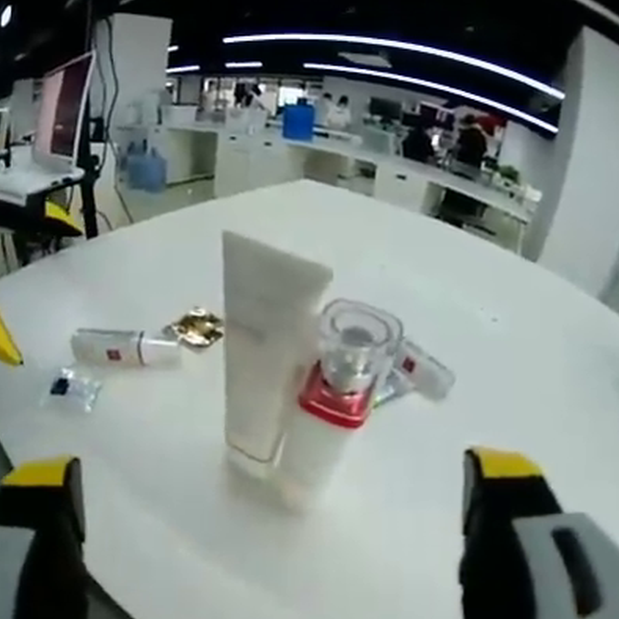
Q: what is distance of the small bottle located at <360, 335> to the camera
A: The camera is 0.141m from the small bottle located at <360, 335>.
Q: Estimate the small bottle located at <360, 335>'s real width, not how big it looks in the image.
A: I'd say 0.035m.
